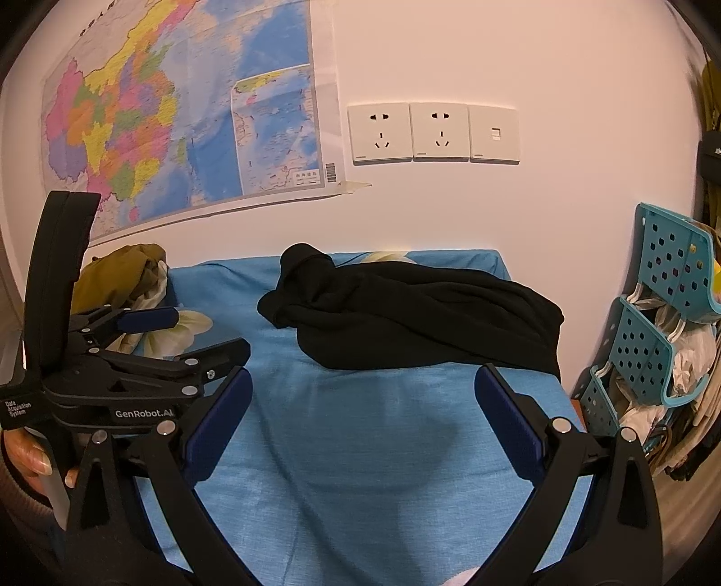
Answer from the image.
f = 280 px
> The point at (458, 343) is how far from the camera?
0.270 meters.
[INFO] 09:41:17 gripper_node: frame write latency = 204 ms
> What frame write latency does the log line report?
The log line reports a frame write latency of 204 ms.
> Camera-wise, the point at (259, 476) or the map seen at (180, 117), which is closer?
The point at (259, 476).
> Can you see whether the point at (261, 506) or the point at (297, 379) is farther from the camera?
The point at (297, 379).
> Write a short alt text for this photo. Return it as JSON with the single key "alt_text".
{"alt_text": "A dark garment lying on blue fabric against a white wall, seen between the jaws of a gripper"}
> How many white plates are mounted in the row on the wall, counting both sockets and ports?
There are three white plates in the row.
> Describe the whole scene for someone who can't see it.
A gripper's dark jaws reach in over a surface covered with blue fabric, where a bunched black cloth is lying. Behind it is a pale wall with a colourful map and some electrical sockets, and blue storage baskets stand on the right. On the left, a hand holds another gripper device.
